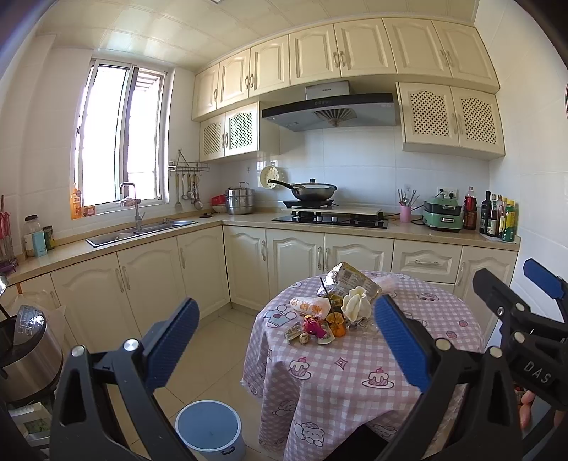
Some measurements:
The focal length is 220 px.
1. Say which is nearer to the lens: the spot at pixel column 339, row 326 or the spot at pixel column 170, row 120. Answer in a sentence.
Of the two, the spot at pixel column 339, row 326 and the spot at pixel column 170, row 120, the one nearest the camera is the spot at pixel column 339, row 326.
2. Please tell me the depth of the spot at pixel column 274, row 234 as seen from the camera. Answer in a sentence.
The depth at the spot at pixel column 274, row 234 is 1.4m.
3. What depth would a depth sensor at the camera report for the spot at pixel column 289, row 321? Answer in a sentence.
Looking through the camera, the spot at pixel column 289, row 321 is about 0.5m away.
4. Is the spot at pixel column 168, row 94 further back in the scene than the spot at pixel column 200, row 359? True or false?
true
5. Depth reading at the spot at pixel column 285, row 78? Answer in a sentence.
In camera coordinates, the spot at pixel column 285, row 78 has a depth of 1.3m.
6. Estimate the true distance between the spot at pixel column 339, row 326 and the spot at pixel column 285, row 78. Answer in a sentence.
The distance separating the spot at pixel column 339, row 326 and the spot at pixel column 285, row 78 is roughly 1.6m.
